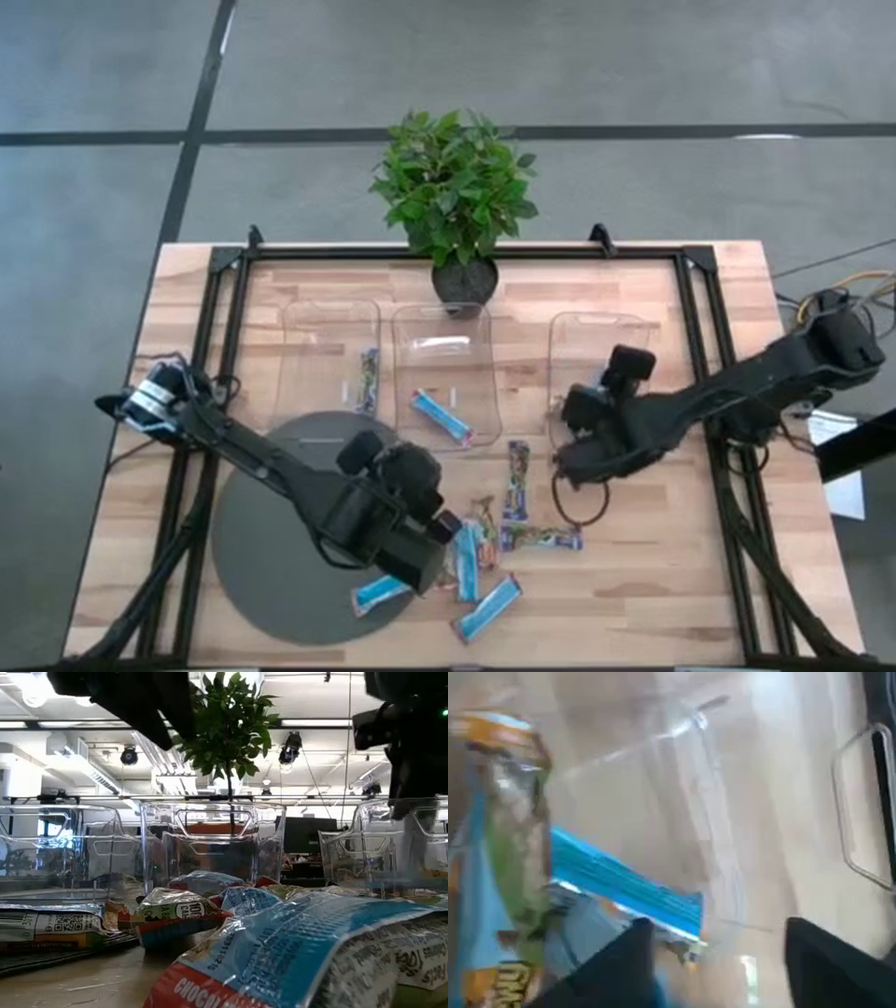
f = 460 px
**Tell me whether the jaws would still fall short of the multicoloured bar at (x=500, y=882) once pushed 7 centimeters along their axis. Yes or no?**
no

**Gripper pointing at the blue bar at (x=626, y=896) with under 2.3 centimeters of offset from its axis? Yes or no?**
no

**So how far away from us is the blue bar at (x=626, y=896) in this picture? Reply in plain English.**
19.8 centimeters or so.

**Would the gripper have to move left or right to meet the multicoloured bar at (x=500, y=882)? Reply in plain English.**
From what I can see, left.

